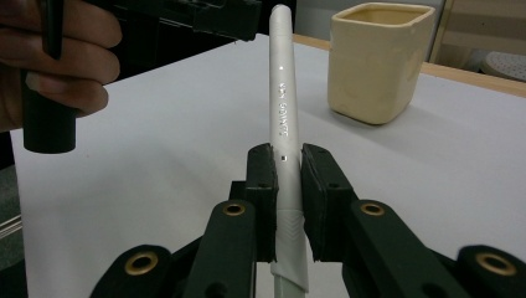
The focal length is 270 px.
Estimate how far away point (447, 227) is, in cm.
19.7
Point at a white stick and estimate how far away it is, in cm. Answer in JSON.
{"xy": [289, 268], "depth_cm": 7.7}
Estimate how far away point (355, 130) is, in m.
0.302
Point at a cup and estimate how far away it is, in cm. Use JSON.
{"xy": [380, 31], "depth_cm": 24.0}
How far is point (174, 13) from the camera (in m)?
0.155
